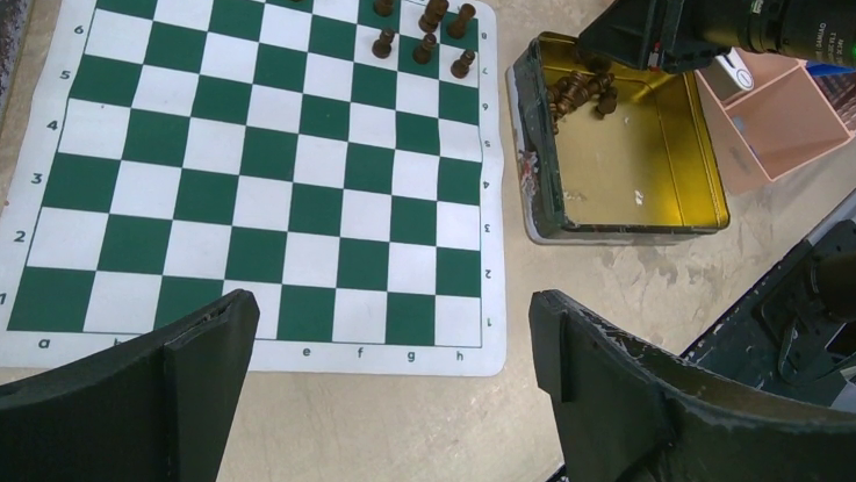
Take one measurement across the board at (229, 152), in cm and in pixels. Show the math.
Real size ~ 33.9 cm
Endpoints: (21, 148), (502, 158)
Apparent size = sqrt((502 - 21)**2 + (158 - 148)**2) = 481 px
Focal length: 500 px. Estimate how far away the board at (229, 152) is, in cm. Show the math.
Depth = focal length * real size / apparent size = 500 * 33.9 / 481 = 35.2 cm
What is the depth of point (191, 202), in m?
0.333
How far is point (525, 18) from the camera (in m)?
0.484
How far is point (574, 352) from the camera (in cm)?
11.4
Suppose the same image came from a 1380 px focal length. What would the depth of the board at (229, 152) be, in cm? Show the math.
Depth = focal length * real size / apparent size = 1380 * 33.9 / 481 = 97.3 cm
